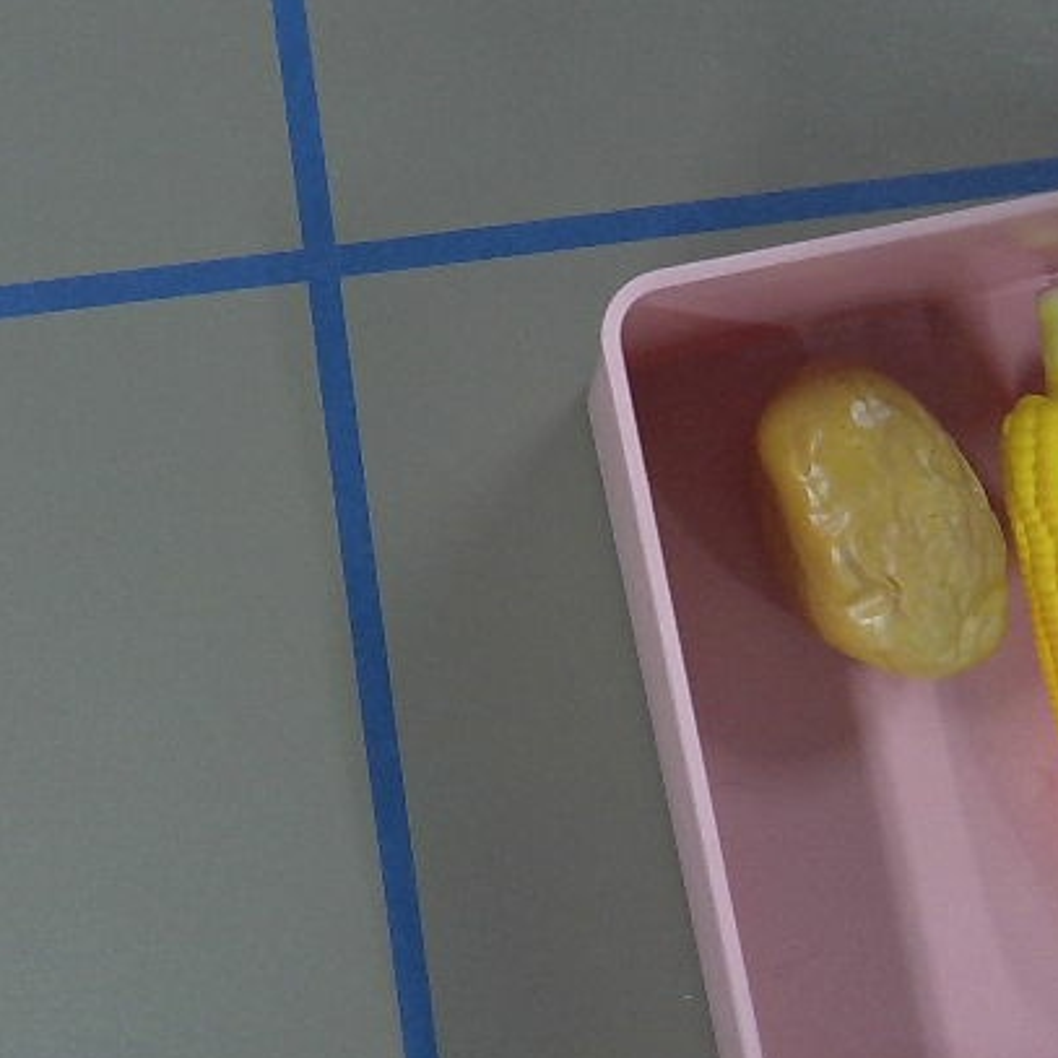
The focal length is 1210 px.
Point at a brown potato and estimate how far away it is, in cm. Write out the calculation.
Position in the image: (885, 523)
Edges: (804, 371), (954, 671)
Apparent span = √((954 - 804)² + (671 - 371)²) = 335 px
Physical span ≈ 9.4 cm
Depth = focal length × physical span / apparent span = 1210 × 9.4 / 335 = 34.0 cm
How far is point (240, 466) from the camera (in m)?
0.375
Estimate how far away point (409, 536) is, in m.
0.376
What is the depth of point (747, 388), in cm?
37.8
